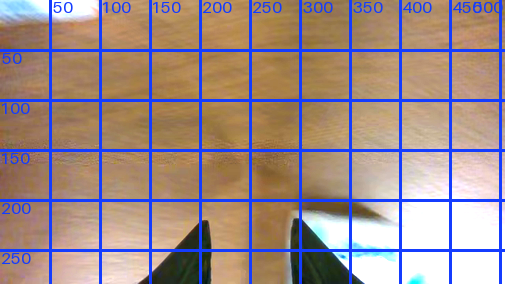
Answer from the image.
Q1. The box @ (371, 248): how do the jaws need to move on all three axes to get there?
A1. Right: 62 mm, down: 34 mm and forward: 23 mm

